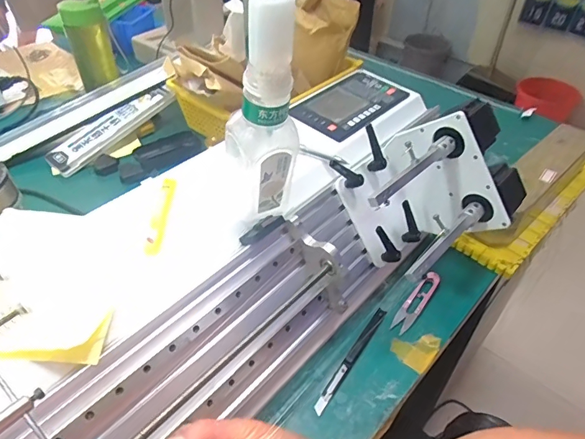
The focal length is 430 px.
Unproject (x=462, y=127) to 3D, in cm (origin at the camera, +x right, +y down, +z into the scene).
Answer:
(17.5, -9.4, 44.7)

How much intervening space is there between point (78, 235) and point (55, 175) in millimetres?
352

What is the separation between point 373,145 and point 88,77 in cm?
57.9

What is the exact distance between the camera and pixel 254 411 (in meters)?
0.42

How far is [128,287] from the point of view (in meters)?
0.39

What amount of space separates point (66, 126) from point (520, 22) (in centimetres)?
173.9

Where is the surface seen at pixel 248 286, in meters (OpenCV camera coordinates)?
(-0.042, 0.064, 0.409)

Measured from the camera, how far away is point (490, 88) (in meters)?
2.09

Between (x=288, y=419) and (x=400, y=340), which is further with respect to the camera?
(x=400, y=340)

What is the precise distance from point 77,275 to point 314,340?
0.24 meters

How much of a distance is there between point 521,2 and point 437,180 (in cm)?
149.3

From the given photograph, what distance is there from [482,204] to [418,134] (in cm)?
10.4

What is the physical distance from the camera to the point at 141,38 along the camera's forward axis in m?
0.94

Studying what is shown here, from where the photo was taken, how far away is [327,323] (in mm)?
479

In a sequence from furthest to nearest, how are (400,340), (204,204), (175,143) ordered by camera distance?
(175,143), (400,340), (204,204)

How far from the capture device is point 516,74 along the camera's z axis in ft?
7.12

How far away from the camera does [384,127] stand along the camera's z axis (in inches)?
28.28

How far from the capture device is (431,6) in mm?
2046

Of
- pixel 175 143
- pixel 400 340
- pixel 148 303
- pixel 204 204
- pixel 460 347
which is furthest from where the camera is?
pixel 175 143

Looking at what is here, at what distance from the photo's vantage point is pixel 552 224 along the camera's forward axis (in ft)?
2.04

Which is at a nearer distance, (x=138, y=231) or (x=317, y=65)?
(x=138, y=231)

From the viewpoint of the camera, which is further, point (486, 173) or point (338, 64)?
point (338, 64)

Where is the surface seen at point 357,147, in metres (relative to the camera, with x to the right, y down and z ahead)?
(0.078, -0.085, 0.516)
